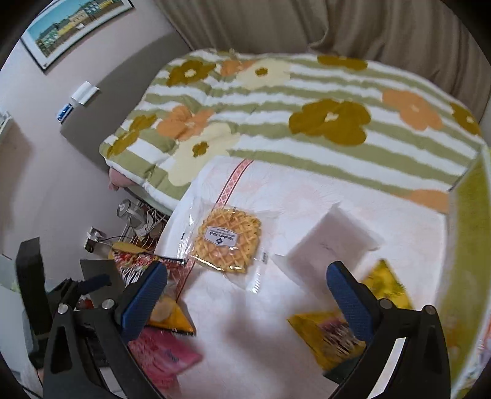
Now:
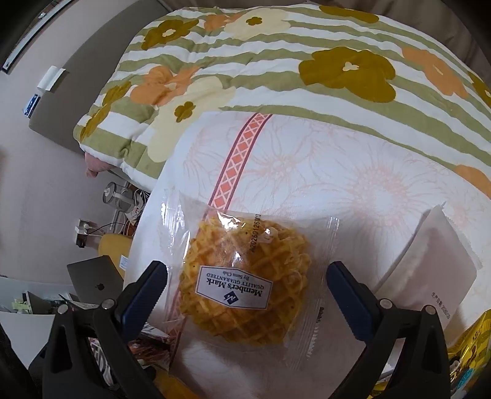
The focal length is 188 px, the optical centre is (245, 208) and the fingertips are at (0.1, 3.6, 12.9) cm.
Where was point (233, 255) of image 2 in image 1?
[222, 222]
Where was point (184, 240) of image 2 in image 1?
[199, 220]
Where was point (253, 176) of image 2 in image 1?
[238, 192]
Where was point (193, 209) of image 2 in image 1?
[206, 207]
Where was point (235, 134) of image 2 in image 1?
[231, 171]
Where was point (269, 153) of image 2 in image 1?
[247, 181]
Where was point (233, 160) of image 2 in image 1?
[229, 184]
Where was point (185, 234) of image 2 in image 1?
[200, 220]
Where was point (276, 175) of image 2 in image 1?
[249, 191]
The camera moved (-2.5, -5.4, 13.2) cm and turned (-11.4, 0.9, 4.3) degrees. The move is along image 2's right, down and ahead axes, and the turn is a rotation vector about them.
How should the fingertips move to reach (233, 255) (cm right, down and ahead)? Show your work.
Same point in image 1: (222, 222)
Lens distortion: small
Corrected for the turn = (222, 222) rotated by (11.4, -0.9, -4.3) degrees = (219, 186)
Parallax in y = 186 − 255 = -69 px
Pixels from centre = 186 − 208 = -22 px
Depth = (focal length × move down − pixels from centre × move ahead) / parallax = (188 × (-5.4) − (-22) × 13.2) / (-69) = (-1015.2 − (-290.4)) / (-69) = -724.8 / (-69) = 10.5 cm
Right of the camera = (x − centre x) × depth / focal length = (233 − 245) × 10.5 / 188 = -0.7 cm
Down from the camera = (y − centre y) × depth / focal length = (255 − 208) × 10.5 / 188 = 2.6 cm
Offset = (right, down, depth) − fingertips = (-0.7, 2.6, 10.5) − (0.1, 3.6, 12.9) = (-0.8, -1.0, -2.4) cm
Between the fingers? maybe
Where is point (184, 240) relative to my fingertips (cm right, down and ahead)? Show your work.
Same point in image 1: (199, 220)
Lens distortion: small
Corrected for the turn = (199, 220) rotated by (11.4, -0.9, -4.3) degrees = (195, 186)
Parallax in y = 186 − 240 = -54 px
Pixels from centre = 186 − 208 = -22 px
Depth = (focal length × move down − pixels from centre × move ahead) / parallax = (188 × (-5.4) − (-22) × 13.2) / (-54) = (-1015.2 − (-290.4)) / (-54) = -724.8 / (-54) = 13.4 cm
Right of the camera ≈ -4.6 cm
Down from the camera ≈ 2.4 cm
Offset = (right, down, depth) − fingertips = (-4.6, 2.4, 13.4) − (0.1, 3.6, 12.9) = (-4.7, -1.2, 0.5) cm
Between the fingers? maybe
